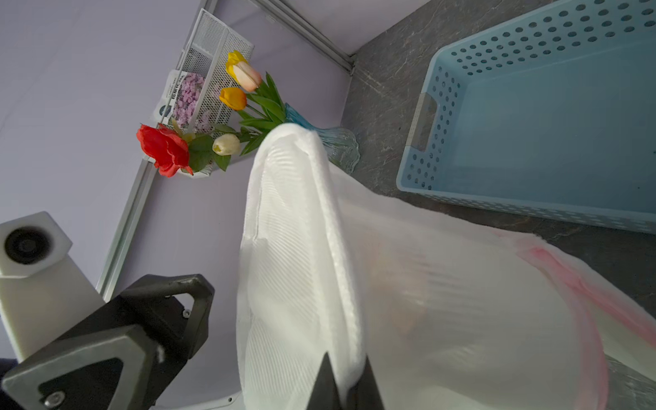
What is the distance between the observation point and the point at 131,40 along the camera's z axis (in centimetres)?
59.7

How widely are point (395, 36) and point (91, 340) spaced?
29.13 inches

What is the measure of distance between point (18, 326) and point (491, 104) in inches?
20.51

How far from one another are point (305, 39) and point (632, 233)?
2.644 feet

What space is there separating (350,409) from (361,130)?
0.647 meters

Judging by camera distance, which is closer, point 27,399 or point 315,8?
point 27,399

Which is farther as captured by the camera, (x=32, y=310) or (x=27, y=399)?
(x=32, y=310)

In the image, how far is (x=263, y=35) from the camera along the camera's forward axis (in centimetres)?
74.9

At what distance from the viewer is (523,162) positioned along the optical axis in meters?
0.349

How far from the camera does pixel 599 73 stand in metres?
0.305

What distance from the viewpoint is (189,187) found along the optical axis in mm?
645

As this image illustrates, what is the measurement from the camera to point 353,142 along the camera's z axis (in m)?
0.654

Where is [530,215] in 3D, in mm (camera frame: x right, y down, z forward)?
(239, 11, 319)

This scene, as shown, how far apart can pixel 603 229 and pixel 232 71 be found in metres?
0.537

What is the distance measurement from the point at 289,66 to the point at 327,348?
0.816 meters

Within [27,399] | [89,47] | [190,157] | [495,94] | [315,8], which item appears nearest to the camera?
[27,399]

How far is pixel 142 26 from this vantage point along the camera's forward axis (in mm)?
607

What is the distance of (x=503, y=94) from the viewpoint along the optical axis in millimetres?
398

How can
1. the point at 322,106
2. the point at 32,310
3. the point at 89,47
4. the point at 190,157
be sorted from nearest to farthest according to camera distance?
the point at 32,310 < the point at 190,157 < the point at 89,47 < the point at 322,106

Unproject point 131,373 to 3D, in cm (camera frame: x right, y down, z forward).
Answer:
(-9.2, 7.4, 13.6)

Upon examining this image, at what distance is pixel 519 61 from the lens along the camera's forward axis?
1.203ft

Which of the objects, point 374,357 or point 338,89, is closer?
point 374,357

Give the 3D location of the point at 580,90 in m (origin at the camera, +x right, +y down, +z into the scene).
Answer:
(0.297, -0.125, 0.318)
